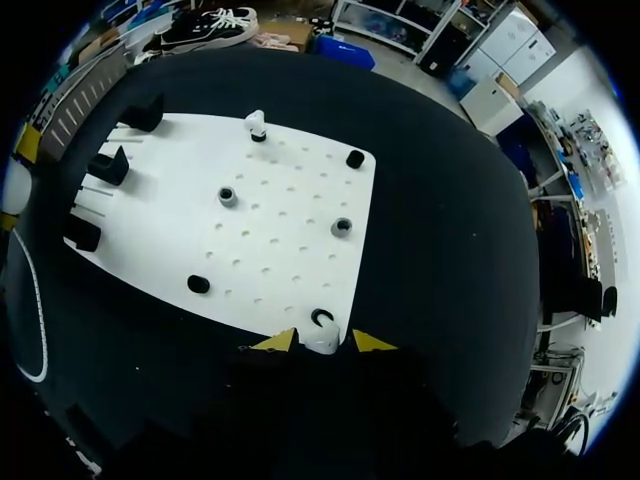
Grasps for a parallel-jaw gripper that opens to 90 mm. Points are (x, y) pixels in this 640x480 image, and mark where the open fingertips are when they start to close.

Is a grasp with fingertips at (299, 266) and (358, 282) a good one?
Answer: No

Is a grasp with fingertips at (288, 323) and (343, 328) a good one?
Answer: Yes

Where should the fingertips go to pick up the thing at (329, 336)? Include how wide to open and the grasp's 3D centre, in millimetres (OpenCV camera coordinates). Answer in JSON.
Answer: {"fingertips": [[285, 319], [346, 333]], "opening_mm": 39, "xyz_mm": [-5, 46, 122]}

